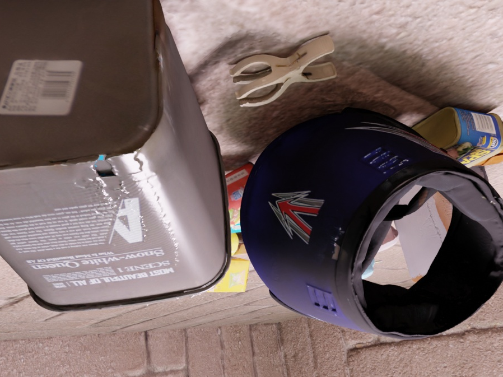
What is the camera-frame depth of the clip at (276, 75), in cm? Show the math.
Edges: (230, 75), (334, 45)
Physical span across the line of sight ≈ 10.1 cm
Span in the image = √((334 − 230)² + (75 − 45)²) = 108 px
Focal length ≈ 510 px
Distance = focal length × physical span / span in the image = 510 × 10.1 / 108 = 47.7 cm
